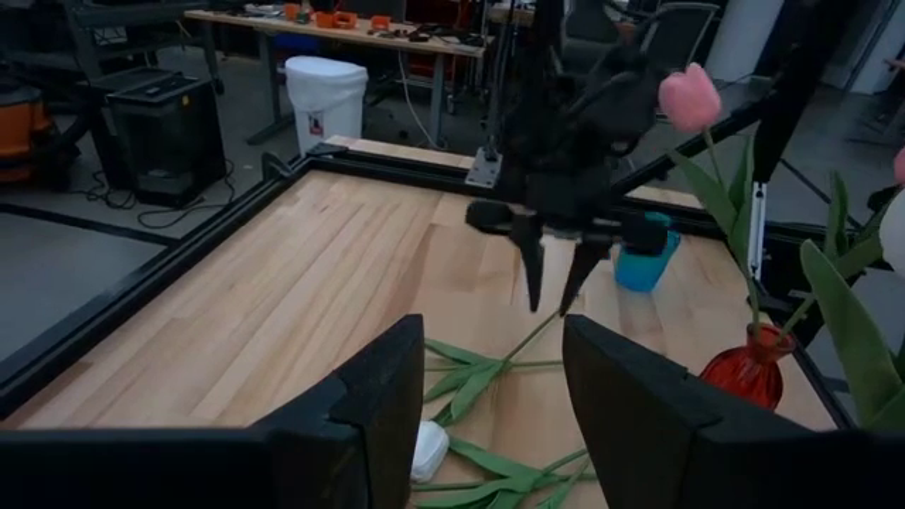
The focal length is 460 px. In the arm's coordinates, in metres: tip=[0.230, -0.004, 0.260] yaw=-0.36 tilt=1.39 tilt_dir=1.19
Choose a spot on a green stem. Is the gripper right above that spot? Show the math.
Green stem: at (494, 359)
Where the gripper would land: below the picture
Offset right in the picture ≈ 0.063 m
Offset up in the picture ≈ 0.268 m
Picture right, in the arm's axes = (cos(yaw), sin(yaw)) = (cos(-0.36), sin(-0.36)) = (0.936, -0.352)
Picture up, in the arm's axes = (-sin(yaw), cos(yaw)) = (0.352, 0.936)
Move = offset right * picture right + offset up * picture up = 0.063 * (0.936, -0.352) + 0.268 * (0.352, 0.936) = (0.153, 0.229) m
Goal = tip + move = (0.230, -0.004) + (0.153, 0.229) = (0.383, 0.225) m
Length of the move = sqrt(0.153^2 + 0.229^2) = 0.275 m
Lined up (within 0.02 m)? 0.275 >= 0.02, so no
